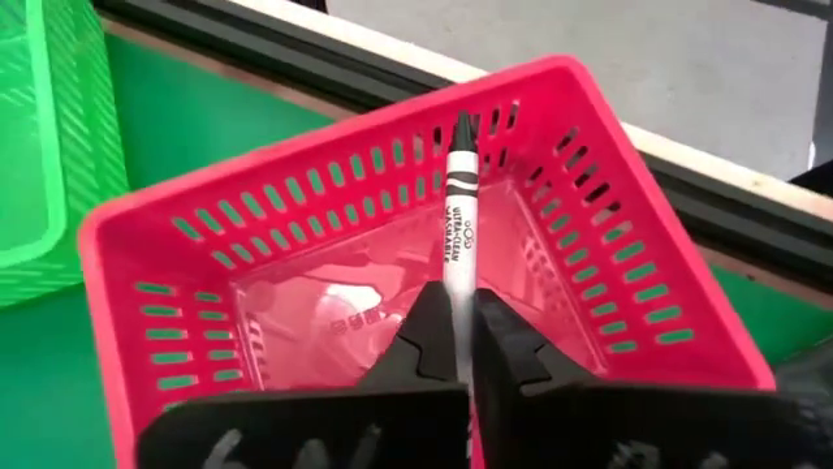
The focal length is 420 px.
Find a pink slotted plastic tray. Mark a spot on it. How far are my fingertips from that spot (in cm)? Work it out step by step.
Where the fingertips would meet: at (459, 308), depth: about 10.9 cm
Pink slotted plastic tray: at (262, 261), depth: about 16.0 cm
Forward = object depth - fingertip depth = 16.0 - 10.9 = 5.1 cm
Right of the fingertips: about -7.0 cm
Down from the fingertips: about -0.9 cm
Distance = sqrt(forward^2 + right^2 + down^2) = sqrt(5.1^2 + (-7.0)^2 + (-0.9)^2) = 8.7 cm
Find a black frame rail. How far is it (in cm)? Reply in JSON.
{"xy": [768, 233], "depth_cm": 16.6}
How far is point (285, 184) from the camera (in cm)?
13.5
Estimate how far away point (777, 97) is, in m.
1.084
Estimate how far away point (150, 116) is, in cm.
18.8
